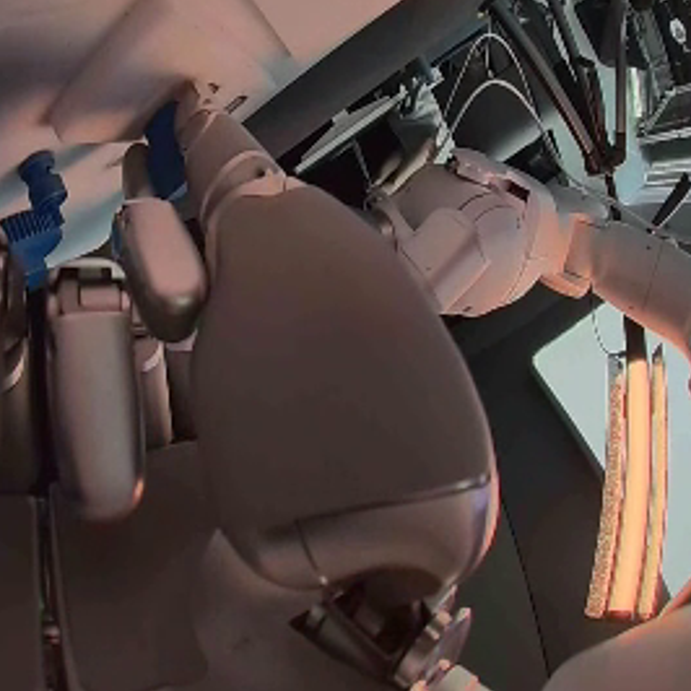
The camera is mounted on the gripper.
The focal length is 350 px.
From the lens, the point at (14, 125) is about 2.2 inches away.
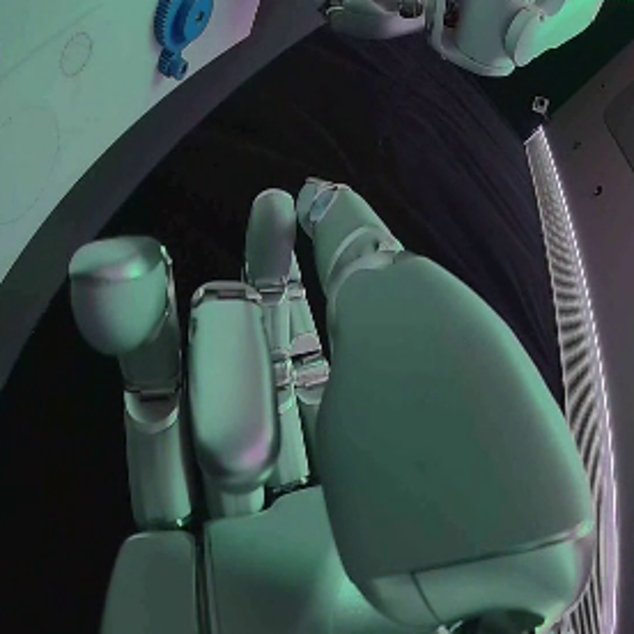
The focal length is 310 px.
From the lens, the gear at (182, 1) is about 6.9 inches away.
